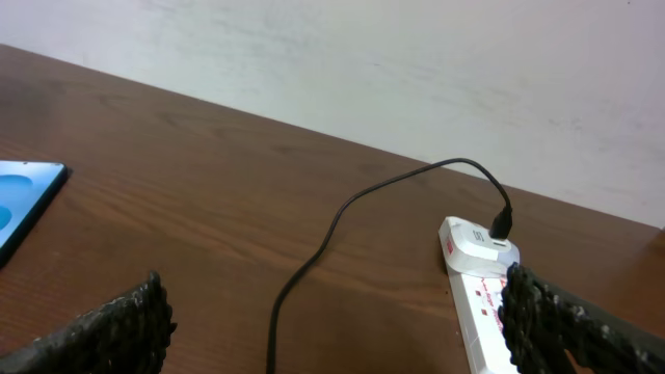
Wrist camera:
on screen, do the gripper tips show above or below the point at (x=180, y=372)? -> Above
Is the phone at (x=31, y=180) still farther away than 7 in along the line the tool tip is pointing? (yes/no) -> Yes
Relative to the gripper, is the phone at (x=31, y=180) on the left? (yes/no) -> Yes
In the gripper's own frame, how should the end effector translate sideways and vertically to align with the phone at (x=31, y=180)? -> 11.7 in left and 2.4 in down
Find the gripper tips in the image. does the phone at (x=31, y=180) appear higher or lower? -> Higher
